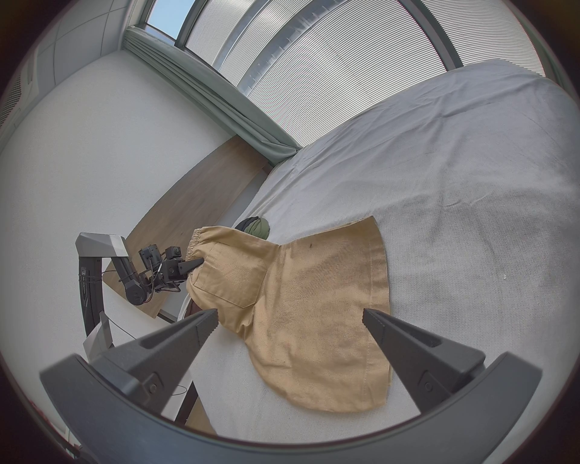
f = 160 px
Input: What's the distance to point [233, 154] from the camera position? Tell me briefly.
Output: Maybe 46.4 in.
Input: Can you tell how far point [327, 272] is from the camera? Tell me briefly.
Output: 9.6 in from the camera.
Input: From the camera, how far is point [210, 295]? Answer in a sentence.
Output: I'd say 11.2 in.
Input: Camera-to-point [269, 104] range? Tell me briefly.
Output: Maybe 39.4 in.
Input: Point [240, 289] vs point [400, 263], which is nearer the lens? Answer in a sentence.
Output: That's point [400, 263].
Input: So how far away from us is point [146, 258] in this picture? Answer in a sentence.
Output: It's about 11.6 in away.
